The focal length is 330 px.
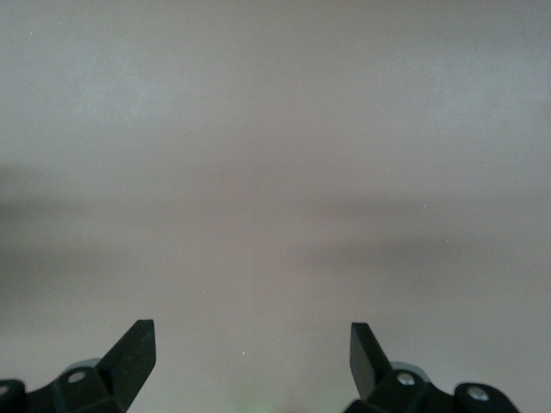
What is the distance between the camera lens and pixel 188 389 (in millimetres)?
638

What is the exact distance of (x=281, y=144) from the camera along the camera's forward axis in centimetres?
54.1

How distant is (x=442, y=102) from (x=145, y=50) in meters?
0.474

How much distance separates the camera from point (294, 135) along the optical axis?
539 millimetres

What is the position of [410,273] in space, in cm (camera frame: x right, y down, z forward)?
(24.1, 11.9, 60.4)

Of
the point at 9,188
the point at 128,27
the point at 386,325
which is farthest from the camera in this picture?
the point at 386,325

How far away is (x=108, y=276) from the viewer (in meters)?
0.579

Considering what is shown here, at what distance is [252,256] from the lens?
0.583 meters

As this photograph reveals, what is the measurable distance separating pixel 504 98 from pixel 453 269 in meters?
0.305

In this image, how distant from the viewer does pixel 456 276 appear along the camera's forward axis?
0.610m

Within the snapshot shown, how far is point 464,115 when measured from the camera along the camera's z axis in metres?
0.545

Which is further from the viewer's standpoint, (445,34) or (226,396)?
(226,396)

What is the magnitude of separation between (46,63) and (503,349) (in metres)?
0.949

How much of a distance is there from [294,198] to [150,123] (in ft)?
0.858

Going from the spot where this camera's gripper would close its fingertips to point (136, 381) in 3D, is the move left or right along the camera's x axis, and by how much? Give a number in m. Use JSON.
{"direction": "left", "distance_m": 0.044}

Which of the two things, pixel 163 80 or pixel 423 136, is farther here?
pixel 423 136

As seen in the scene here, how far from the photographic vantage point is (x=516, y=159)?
566 mm

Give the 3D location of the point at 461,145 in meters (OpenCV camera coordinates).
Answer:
(0.310, -0.104, 0.557)

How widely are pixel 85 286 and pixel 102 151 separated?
24.1cm

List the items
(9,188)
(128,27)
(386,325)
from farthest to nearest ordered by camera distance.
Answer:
1. (386,325)
2. (9,188)
3. (128,27)

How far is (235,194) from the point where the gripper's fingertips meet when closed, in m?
0.406

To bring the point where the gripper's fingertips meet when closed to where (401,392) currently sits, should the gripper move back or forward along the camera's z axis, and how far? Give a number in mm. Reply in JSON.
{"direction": "back", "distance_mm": 66}

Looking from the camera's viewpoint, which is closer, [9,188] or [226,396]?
[9,188]

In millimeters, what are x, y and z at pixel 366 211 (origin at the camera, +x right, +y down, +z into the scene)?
(153, 6, 574)

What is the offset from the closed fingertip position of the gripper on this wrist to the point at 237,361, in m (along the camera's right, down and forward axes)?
(-0.066, 0.232, 0.465)

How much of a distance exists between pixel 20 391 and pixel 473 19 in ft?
2.178

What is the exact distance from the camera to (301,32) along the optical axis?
0.505 meters
